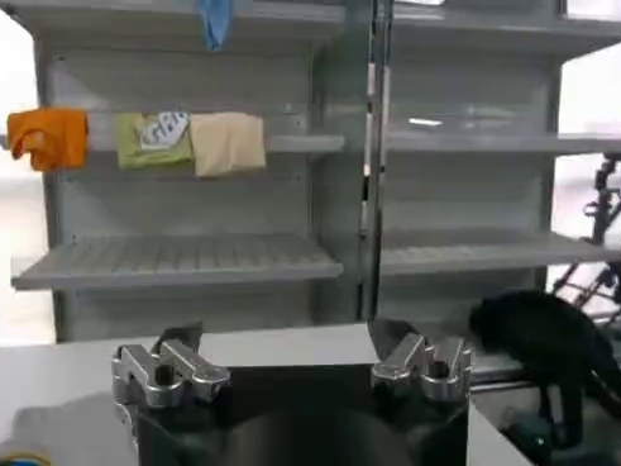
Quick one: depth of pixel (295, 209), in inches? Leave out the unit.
61
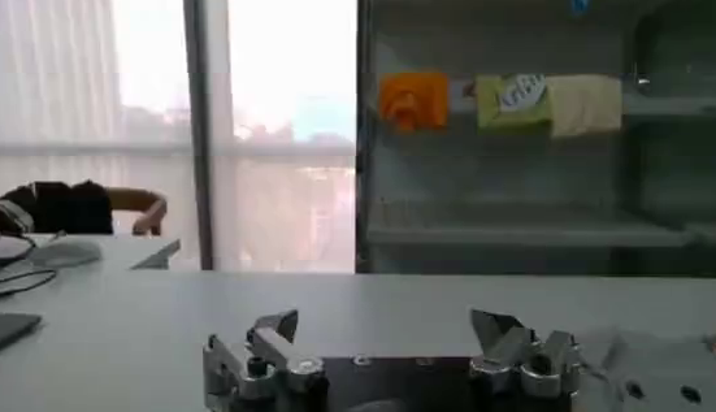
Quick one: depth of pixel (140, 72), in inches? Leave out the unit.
72
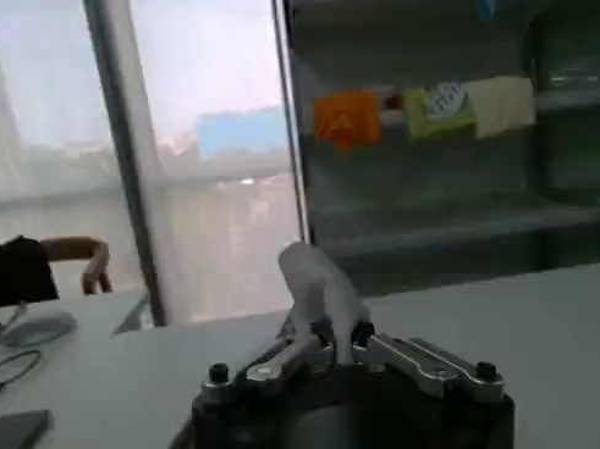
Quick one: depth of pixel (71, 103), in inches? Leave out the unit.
67
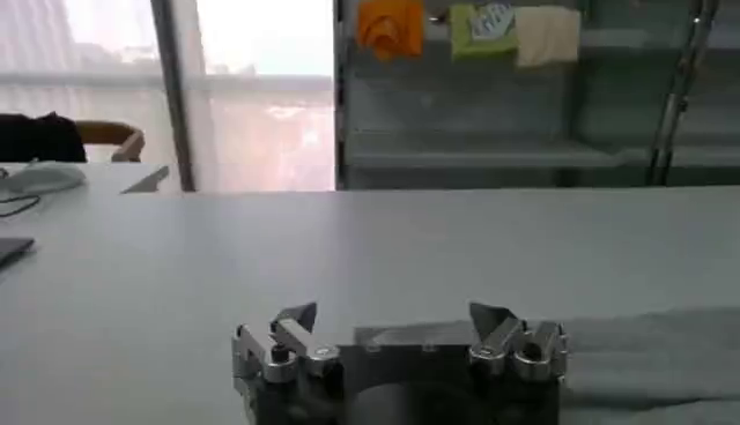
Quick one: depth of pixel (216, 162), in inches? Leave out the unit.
68
